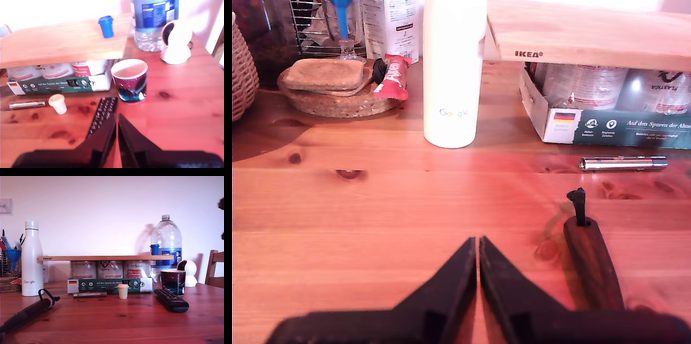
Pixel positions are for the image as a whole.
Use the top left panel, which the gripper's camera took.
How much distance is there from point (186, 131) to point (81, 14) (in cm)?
63.9

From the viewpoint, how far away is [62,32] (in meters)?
0.51

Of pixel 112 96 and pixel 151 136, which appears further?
pixel 112 96

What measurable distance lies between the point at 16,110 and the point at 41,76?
119 millimetres

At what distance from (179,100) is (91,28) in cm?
32.4

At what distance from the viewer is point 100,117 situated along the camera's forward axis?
342 millimetres

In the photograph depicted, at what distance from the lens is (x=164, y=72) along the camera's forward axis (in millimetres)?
478

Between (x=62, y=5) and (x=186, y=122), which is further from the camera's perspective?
(x=62, y=5)

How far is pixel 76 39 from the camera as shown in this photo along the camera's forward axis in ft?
1.43

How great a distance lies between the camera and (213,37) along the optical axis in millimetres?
718

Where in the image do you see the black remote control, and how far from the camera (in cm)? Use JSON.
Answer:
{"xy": [102, 117], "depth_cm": 34.3}

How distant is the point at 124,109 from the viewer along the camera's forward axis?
381 mm

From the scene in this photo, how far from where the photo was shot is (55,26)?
0.59 m

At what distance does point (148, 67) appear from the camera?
0.52 metres

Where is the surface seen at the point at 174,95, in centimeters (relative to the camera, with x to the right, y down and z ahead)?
(14.7, 2.9, 39.2)

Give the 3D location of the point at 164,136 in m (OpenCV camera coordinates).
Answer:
(0.097, 0.101, 0.308)

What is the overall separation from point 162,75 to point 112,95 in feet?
0.53

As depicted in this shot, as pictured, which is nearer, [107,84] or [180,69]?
[107,84]
